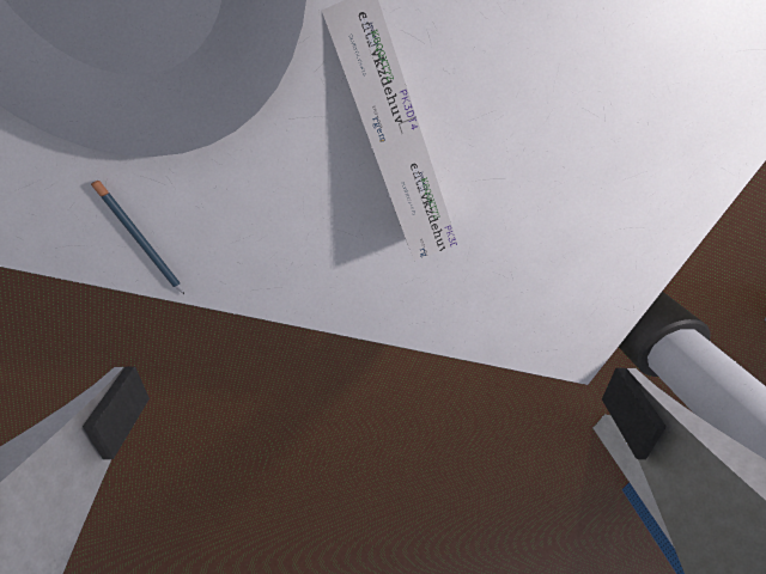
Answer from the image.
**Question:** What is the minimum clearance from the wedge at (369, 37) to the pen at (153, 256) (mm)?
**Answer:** 214

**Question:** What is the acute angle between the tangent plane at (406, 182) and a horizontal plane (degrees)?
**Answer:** 14

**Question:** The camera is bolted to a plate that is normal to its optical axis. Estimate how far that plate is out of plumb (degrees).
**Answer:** 58

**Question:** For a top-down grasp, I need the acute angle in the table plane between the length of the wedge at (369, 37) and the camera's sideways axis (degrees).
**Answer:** 70

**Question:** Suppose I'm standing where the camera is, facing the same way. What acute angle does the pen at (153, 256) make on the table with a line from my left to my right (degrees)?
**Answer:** 69

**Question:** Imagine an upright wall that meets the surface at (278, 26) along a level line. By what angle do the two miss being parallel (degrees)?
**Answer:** 79

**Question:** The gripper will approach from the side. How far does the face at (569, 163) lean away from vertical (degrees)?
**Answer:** 90

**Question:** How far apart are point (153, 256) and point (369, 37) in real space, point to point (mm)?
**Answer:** 259

